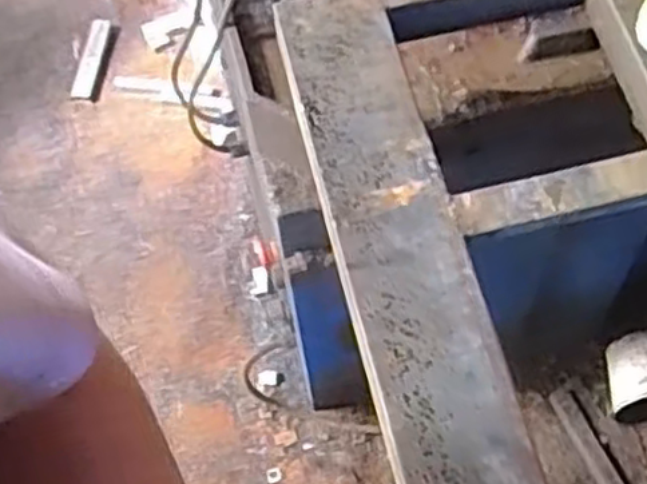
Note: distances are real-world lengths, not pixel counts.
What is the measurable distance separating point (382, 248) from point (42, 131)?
129.5cm

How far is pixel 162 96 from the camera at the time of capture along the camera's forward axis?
183.3 centimetres

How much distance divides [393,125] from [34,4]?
140.3 centimetres

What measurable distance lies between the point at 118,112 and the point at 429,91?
97.0 cm

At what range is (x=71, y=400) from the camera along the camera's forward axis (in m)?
0.376

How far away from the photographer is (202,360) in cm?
157.1

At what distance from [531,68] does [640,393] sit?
0.598 metres

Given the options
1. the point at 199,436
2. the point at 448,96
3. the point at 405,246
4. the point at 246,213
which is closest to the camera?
the point at 405,246

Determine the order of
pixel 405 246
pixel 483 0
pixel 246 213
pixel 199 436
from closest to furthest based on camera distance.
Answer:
pixel 405 246, pixel 483 0, pixel 199 436, pixel 246 213

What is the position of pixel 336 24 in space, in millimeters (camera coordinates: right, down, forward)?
(13, -186, 815)

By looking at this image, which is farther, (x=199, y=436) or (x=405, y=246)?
(x=199, y=436)

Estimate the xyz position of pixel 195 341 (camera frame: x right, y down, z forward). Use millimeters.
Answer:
(-225, 180, 1590)

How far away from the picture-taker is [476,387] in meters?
0.631

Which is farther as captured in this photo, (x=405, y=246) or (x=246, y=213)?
(x=246, y=213)

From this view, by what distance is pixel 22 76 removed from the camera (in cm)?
188.7

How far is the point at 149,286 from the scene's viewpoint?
1.636 m

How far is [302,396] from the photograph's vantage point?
1.479m

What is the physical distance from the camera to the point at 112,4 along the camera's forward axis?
1979 mm

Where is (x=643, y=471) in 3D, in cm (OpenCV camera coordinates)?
(52.4, 37.4, 139.3)

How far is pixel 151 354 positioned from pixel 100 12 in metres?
0.789

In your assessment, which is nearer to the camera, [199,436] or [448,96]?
[448,96]

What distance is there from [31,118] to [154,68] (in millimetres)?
263

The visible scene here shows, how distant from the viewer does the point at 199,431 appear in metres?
1.492
